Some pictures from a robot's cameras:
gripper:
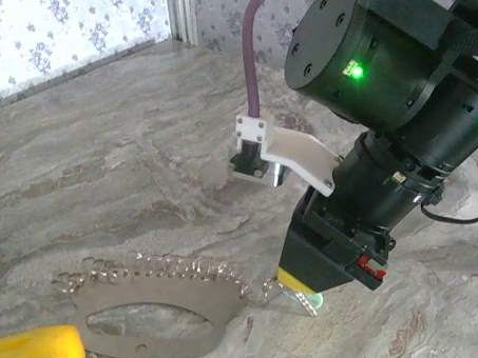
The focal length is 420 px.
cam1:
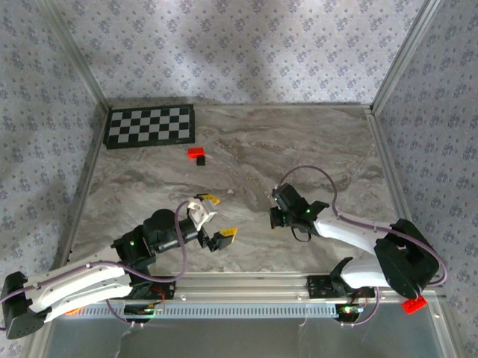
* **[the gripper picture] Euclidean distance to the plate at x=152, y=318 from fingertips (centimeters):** 28
